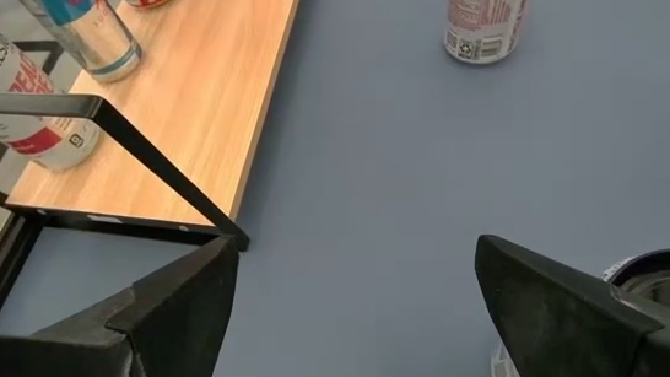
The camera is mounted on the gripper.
Question: Guess how far the spot at pixel column 88, row 333 is from the lens. Answer in cm.
Answer: 5.6 cm

Question: Is the spot at pixel column 368, row 324 set back farther from the camera than the spot at pixel column 264, row 189?
Answer: no

Question: Figure out the depth difference between the spot at pixel column 448, row 154 and the closer spot at pixel column 392, row 355
Answer in cm.
Answer: 6.7 cm

